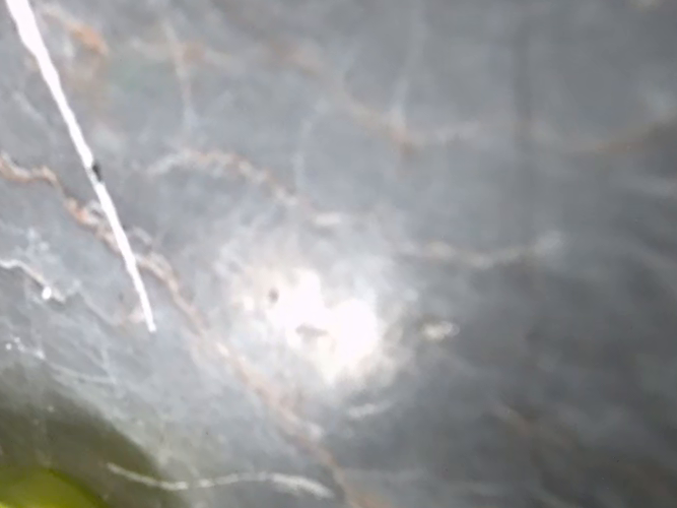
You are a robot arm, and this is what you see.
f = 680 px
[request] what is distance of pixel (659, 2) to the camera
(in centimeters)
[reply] about 5.1 centimeters
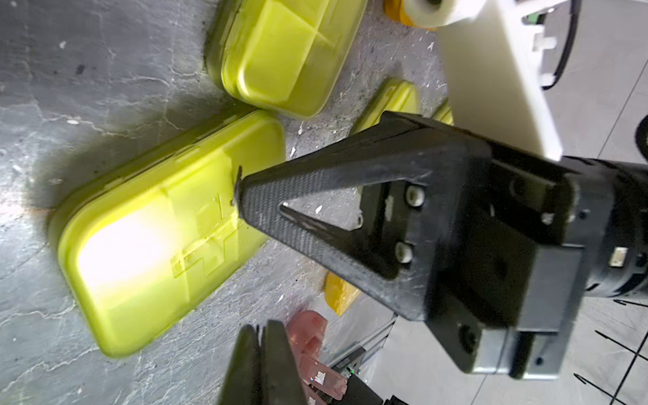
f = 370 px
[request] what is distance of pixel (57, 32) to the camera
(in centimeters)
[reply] about 8.2 centimeters
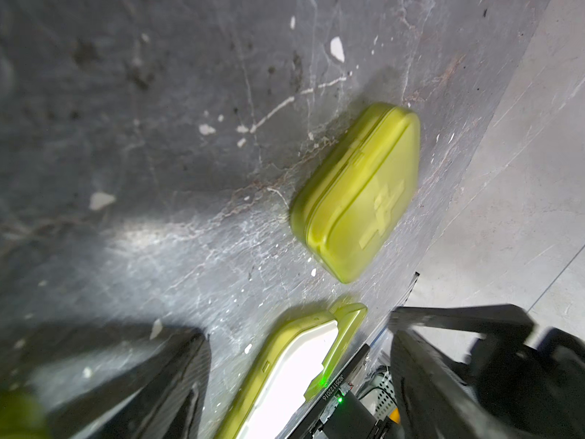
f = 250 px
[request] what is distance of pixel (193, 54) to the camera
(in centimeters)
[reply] about 5.1 centimeters
